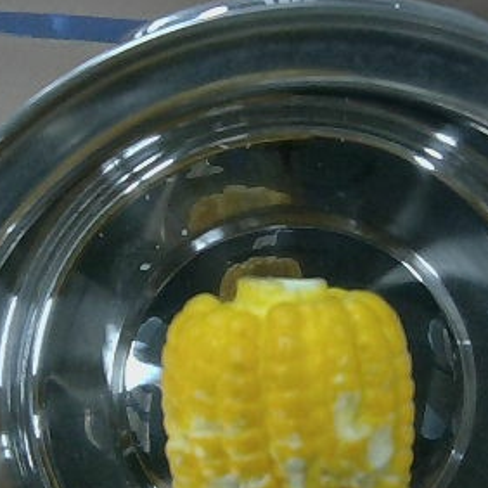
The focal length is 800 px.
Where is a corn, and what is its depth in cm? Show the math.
Location: (286, 379)
Edge pixels: (173, 475), (409, 475)
Size in the image = 409 − 173 = 236 px
Real size ≈ 4.4 cm
Depth = focal length × real size / size in the image = 800 × 4.4 / 236 = 14.9 cm
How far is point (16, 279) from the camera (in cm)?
20.0
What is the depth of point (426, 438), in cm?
29.2
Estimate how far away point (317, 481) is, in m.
0.15
